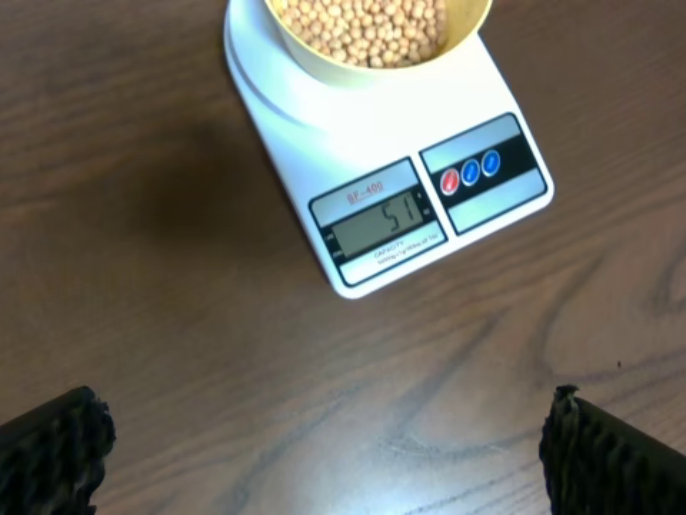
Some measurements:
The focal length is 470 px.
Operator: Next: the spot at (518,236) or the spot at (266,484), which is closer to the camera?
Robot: The spot at (266,484)
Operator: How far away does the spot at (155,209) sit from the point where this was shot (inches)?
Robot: ~10.9 inches
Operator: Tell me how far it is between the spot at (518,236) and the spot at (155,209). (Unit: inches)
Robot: ~8.9 inches
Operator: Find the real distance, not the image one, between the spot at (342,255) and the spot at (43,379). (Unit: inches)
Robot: ~7.1 inches
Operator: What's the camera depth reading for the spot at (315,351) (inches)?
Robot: ~10.7 inches
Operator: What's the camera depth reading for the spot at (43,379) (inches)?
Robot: ~10.0 inches
